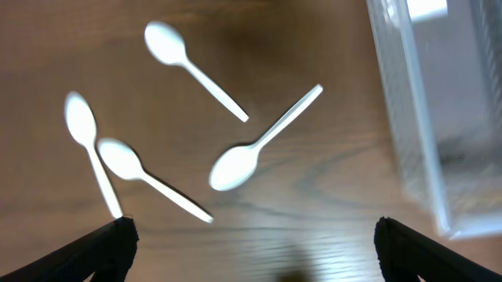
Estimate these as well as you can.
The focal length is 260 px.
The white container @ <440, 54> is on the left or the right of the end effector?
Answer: right
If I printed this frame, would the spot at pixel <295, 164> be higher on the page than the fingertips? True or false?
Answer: true
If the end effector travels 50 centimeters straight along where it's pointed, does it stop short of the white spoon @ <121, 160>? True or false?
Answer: false
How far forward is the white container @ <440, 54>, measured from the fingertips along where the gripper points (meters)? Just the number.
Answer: 0.218
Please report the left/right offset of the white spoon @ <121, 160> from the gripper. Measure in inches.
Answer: left by 6.6
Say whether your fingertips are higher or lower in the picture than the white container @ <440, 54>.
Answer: lower
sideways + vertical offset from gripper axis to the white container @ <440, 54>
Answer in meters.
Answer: right by 0.204, up by 0.037
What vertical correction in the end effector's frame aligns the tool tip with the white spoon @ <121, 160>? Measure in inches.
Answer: down by 3.6
